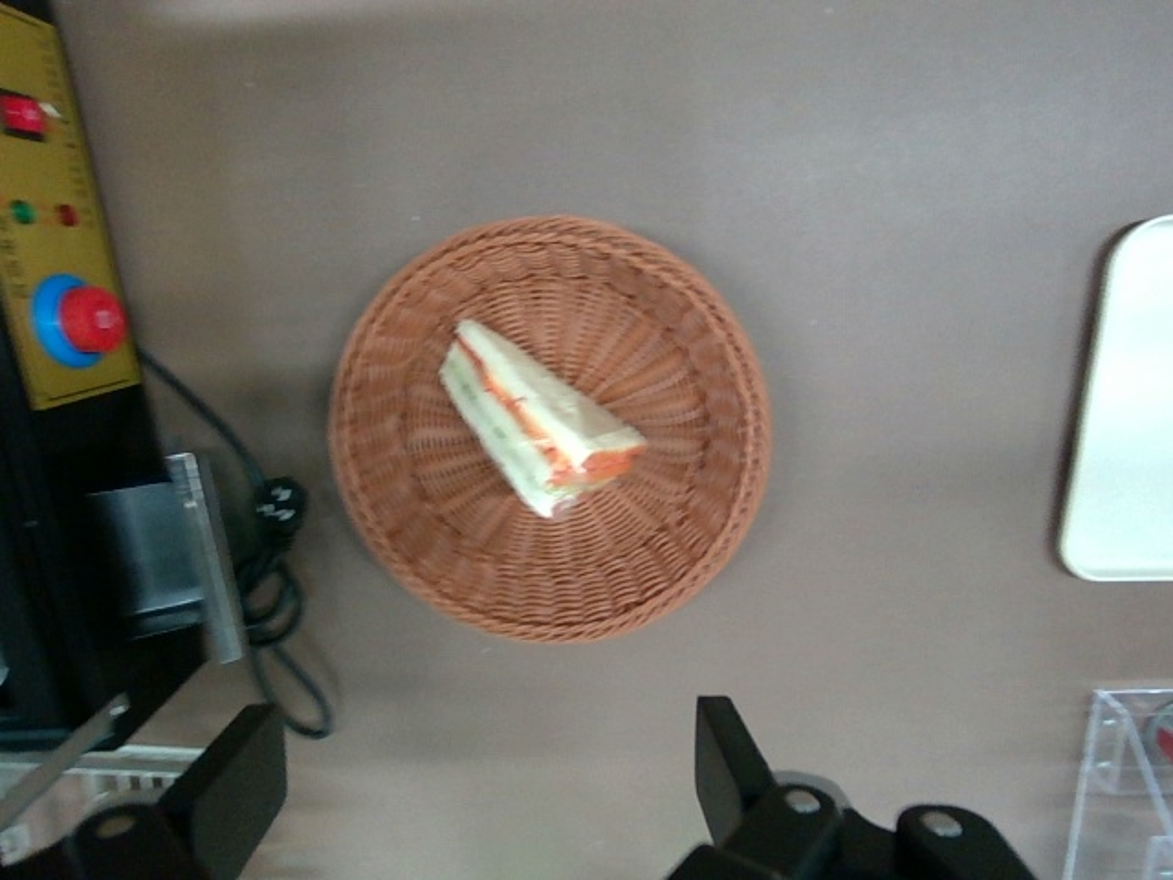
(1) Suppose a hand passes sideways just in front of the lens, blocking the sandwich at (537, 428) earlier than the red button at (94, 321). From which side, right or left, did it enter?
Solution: right
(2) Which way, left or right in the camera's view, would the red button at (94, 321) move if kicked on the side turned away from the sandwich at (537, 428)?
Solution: right
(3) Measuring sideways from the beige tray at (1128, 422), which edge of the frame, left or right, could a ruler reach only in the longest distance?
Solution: left
